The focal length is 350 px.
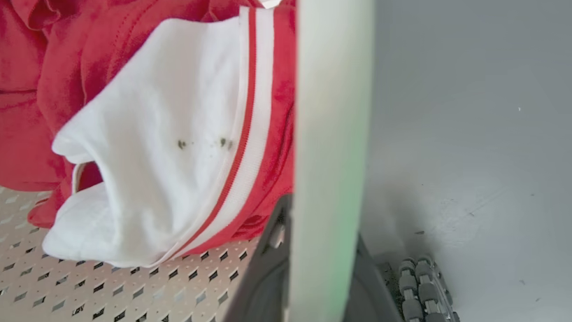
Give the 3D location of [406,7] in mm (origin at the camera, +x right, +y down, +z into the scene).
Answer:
(140, -179, 406)

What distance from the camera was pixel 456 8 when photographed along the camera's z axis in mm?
392

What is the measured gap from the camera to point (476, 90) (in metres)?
0.416

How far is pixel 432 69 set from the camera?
421 mm

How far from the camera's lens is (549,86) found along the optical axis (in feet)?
1.297

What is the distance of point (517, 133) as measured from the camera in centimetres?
42.7

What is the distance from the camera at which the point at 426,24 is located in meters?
0.406

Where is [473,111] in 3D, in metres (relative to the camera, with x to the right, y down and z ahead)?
(0.237, -0.063, 0.428)

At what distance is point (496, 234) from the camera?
19.71 inches

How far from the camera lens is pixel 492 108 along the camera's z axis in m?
0.420

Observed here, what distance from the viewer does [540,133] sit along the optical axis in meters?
0.419

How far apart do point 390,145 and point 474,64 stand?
0.463 ft

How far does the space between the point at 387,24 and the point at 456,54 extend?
0.090m

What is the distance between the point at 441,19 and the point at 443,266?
1.188 feet

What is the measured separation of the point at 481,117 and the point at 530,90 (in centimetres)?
6.0

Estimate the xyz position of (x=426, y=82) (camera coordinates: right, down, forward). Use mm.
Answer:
(174, -97, 429)
